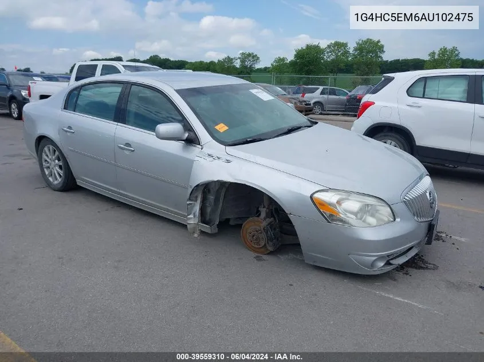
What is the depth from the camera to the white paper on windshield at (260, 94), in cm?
514.1
